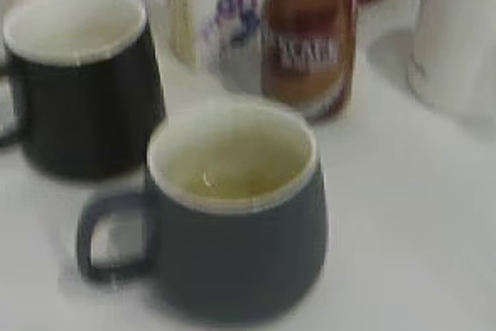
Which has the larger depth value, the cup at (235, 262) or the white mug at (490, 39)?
the white mug
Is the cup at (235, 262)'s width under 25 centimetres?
yes
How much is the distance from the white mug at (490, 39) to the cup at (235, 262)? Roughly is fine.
22 centimetres
